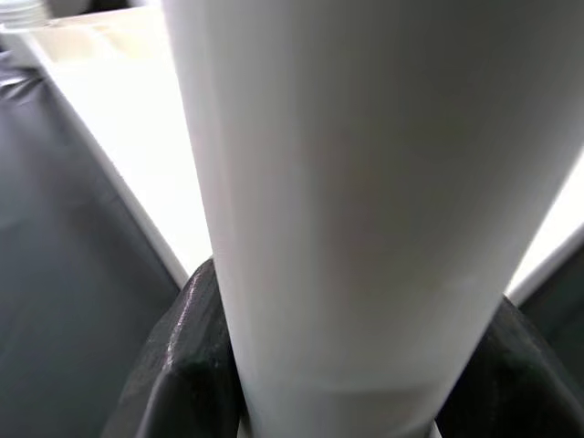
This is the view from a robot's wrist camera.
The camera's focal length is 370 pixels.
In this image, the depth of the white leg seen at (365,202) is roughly 4.9 cm.
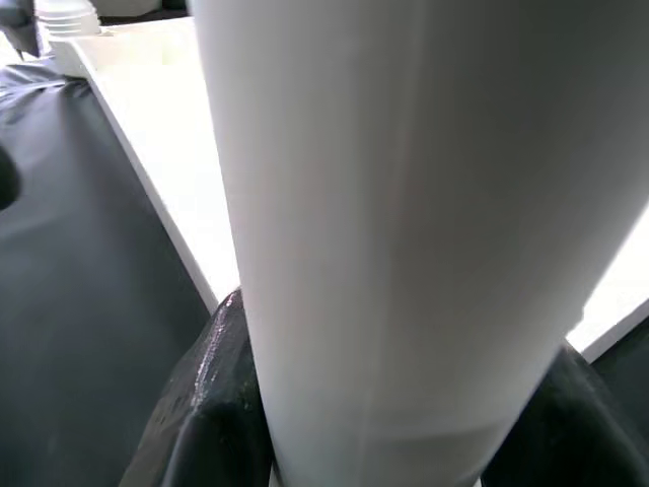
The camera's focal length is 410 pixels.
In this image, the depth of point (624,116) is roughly 3.9 cm.
